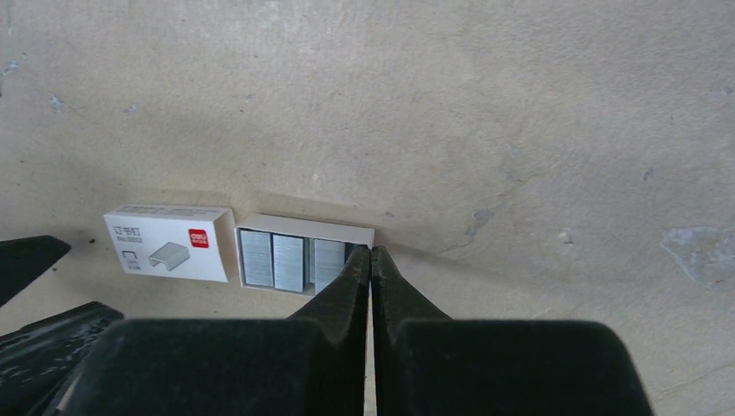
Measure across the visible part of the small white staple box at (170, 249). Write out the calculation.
True size ≈ 3.2 cm
Endpoints: (169, 276), (172, 205)
Size in pixels = √((172 - 169)² + (276 - 205)²) = 71 px
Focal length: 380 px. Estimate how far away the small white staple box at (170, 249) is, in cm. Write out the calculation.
Distance from the camera = focal length × true size / size in pixels = 380 × 3.2 / 71 = 17.1 cm
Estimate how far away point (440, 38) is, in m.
0.124
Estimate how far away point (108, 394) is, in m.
0.031
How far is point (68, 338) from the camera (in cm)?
13.3
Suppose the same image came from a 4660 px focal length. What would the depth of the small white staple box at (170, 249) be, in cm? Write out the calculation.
Distance from the camera = focal length × true size / size in pixels = 4660 × 3.2 / 71 = 210.0 cm
